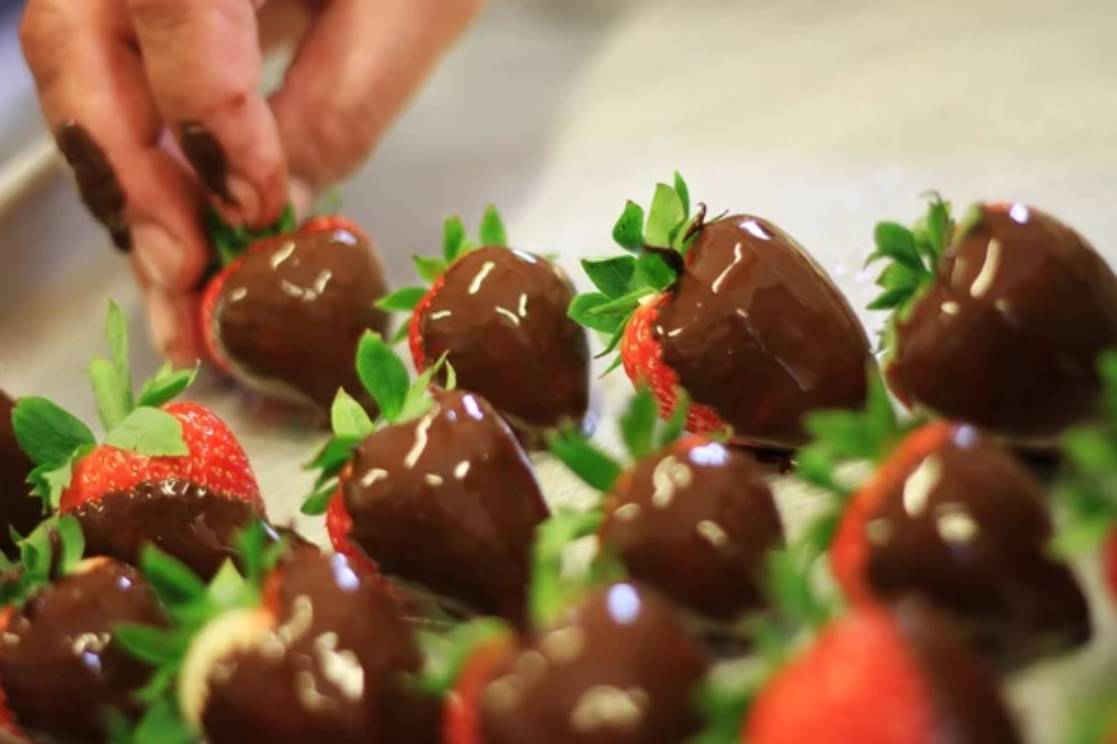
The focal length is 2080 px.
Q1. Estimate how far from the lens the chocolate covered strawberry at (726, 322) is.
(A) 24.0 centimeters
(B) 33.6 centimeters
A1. B

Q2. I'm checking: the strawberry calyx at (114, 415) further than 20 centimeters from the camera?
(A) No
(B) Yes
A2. B

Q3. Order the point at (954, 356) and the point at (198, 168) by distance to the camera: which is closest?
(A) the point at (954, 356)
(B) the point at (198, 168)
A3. A

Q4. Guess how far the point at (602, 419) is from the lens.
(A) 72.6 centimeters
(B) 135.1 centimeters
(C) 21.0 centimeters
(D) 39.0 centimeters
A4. D

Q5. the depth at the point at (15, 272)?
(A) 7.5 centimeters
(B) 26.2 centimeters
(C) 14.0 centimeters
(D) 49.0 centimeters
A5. D

